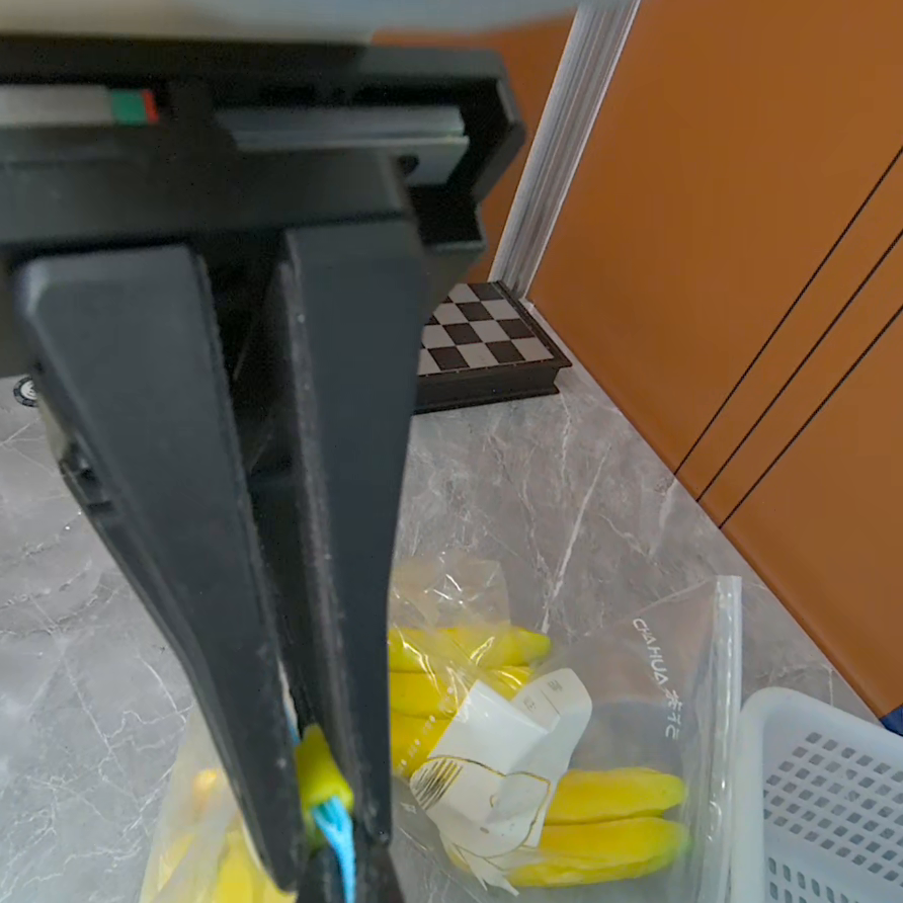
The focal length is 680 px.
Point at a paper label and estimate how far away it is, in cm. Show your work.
Position in the image: (490, 773)
Edge pixels: (441, 740), (555, 787)
Size in pixels = √((555 − 441)² + (787 − 740)²) = 123 px
True size ≈ 6.4 cm
Depth = focal length × true size / size in pixels = 680 × 6.4 / 123 = 35.4 cm
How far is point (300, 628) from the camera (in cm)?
10.1
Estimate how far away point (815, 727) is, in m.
0.419
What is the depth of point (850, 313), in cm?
55.9
